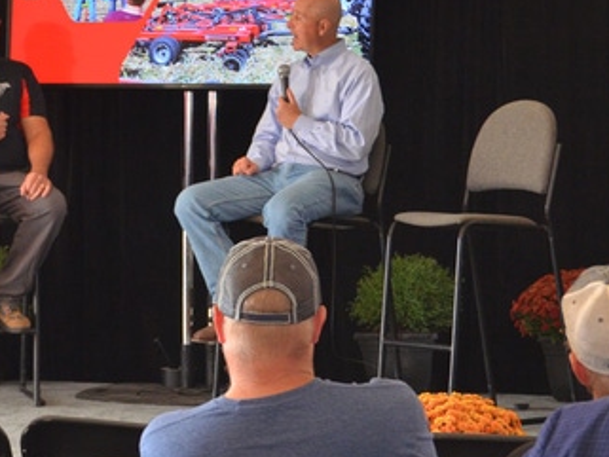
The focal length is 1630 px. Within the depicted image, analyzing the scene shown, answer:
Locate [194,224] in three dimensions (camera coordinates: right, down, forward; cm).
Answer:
(-41, -1, 616)

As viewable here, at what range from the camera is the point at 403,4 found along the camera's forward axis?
7.45 m

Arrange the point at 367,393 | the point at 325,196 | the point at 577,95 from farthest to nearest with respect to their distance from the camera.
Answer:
1. the point at 577,95
2. the point at 325,196
3. the point at 367,393

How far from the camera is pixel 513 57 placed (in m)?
7.37

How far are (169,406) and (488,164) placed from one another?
1526 millimetres

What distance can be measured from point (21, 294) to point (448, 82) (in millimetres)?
2248

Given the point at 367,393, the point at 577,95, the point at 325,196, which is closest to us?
the point at 367,393

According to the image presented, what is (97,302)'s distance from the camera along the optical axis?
773 cm

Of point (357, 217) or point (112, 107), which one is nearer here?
point (357, 217)

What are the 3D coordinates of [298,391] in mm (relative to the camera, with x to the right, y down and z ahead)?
(-10, 256, 2581)

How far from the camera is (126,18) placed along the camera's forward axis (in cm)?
689

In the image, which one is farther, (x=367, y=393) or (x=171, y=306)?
(x=171, y=306)

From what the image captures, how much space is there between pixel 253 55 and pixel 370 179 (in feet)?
2.64

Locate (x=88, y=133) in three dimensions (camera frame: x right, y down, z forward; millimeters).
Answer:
(-1022, -449, 7678)

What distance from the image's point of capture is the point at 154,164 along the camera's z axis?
7.69 metres

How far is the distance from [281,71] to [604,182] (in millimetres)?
1789

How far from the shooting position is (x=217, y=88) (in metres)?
6.79

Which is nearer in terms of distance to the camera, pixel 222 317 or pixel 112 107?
pixel 222 317

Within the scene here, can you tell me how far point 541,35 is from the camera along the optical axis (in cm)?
735

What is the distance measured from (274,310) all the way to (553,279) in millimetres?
4499

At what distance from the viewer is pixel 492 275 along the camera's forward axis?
24.5 ft

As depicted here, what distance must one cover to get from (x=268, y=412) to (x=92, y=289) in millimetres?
5264

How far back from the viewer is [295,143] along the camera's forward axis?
20.5 ft
